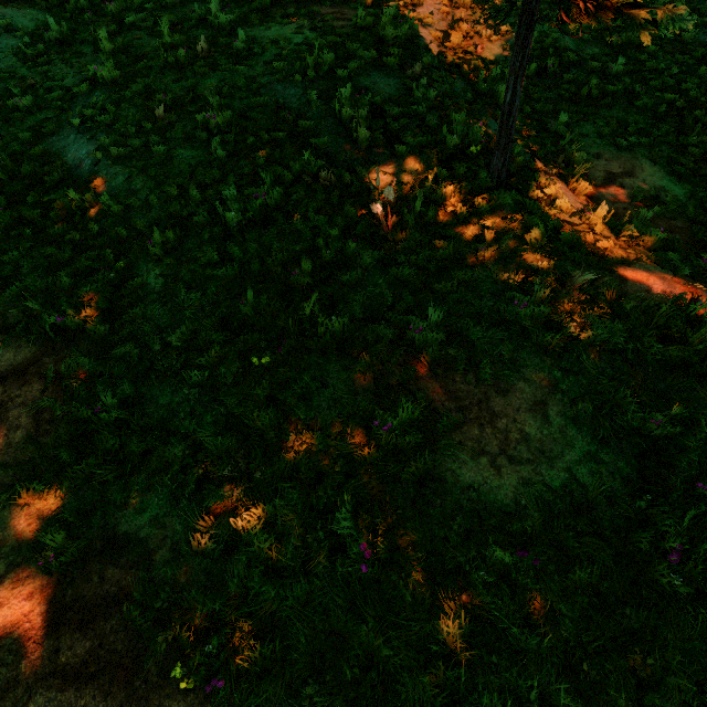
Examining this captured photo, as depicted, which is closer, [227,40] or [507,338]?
[507,338]

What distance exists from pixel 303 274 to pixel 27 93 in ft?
25.8

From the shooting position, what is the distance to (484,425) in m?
3.36

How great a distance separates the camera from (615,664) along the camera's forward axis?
2.46m

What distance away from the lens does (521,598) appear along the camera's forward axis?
2.66m

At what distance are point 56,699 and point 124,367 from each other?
113 inches

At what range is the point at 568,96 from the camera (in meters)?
7.81

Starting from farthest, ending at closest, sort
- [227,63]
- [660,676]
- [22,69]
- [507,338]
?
[22,69]
[227,63]
[507,338]
[660,676]

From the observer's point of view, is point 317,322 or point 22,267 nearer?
point 317,322

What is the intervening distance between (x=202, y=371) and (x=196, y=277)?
52.3 inches

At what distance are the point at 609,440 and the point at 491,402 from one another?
1.03 m

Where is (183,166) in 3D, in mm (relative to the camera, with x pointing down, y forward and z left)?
(-2948, 5566, 2670)

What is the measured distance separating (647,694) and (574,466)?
1510 mm

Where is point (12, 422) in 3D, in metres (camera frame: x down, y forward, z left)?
(0.75, 3.86, 3.72)

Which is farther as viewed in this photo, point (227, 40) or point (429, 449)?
point (227, 40)

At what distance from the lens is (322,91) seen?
6.12 metres

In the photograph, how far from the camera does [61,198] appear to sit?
18.6 ft

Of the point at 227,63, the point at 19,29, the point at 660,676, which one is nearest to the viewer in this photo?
the point at 660,676

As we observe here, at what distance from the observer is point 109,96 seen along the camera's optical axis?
6512 mm

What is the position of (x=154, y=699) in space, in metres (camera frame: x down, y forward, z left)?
(2.59, 2.65, 1.49)

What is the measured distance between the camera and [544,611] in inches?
104

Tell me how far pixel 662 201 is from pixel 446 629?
24.2ft

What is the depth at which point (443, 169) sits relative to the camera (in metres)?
5.34
